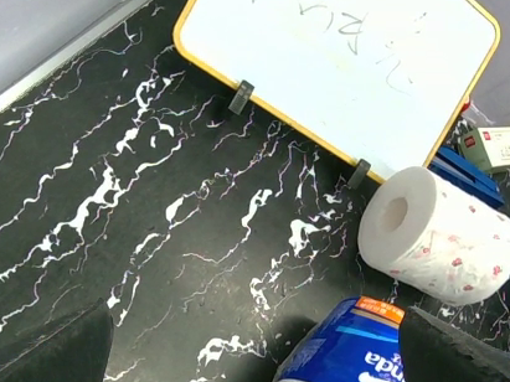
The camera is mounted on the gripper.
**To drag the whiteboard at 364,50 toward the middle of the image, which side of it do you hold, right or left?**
Left.

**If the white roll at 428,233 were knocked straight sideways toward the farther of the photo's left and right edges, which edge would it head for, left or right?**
Left.

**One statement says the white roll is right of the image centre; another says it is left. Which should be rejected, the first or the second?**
The second.

